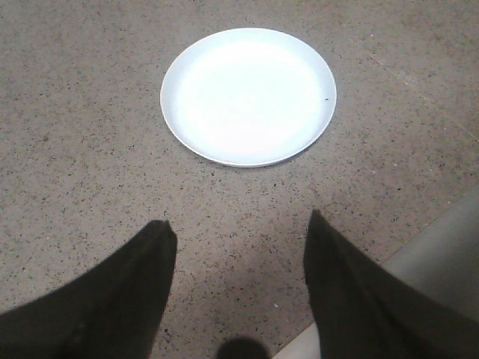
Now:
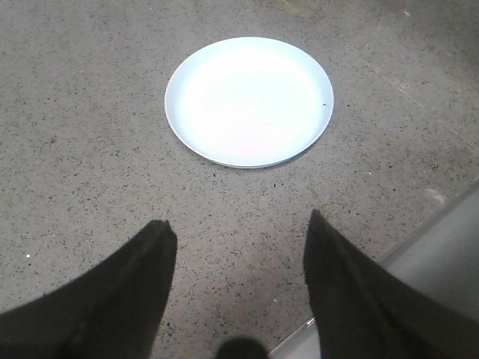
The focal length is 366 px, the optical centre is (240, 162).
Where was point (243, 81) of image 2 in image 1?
[242, 74]
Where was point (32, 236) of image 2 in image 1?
[26, 239]
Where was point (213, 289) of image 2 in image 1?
[212, 293]
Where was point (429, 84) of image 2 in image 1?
[435, 76]
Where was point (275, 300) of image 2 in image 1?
[275, 305]
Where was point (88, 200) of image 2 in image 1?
[83, 201]
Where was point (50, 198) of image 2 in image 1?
[44, 199]
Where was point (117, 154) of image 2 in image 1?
[111, 152]
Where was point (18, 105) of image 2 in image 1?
[9, 101]
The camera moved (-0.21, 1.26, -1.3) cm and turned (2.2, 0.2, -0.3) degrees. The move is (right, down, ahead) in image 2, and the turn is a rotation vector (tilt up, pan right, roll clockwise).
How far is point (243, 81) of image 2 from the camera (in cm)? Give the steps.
Match in image 1: (242, 74)
Lens distortion: small
Without the rotation = (242, 74) rotated by (-2.2, -0.2, 0.3) degrees = (241, 89)
Disparity in y = 89 − 81 = 8 px, too small to triangulate
Estimated depth ≈ 43.4 cm
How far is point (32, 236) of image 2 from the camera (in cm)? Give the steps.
Match in image 1: (26, 239)
Lens distortion: small
Without the rotation = (26, 239) rotated by (-2.2, -0.2, 0.3) degrees = (22, 253)
Disparity in y = 253 − 236 = 17 px
Pixels from centre = 253 − 162 = 91 px
Depth = (focal length × move down − pixels from centre × move ahead) / disparity = (366 × 1.26 − 91 × (-1.3)) / 17 = (461.16 − (-118.3)) / 17 = 579.46 / 17 = 34.1 cm
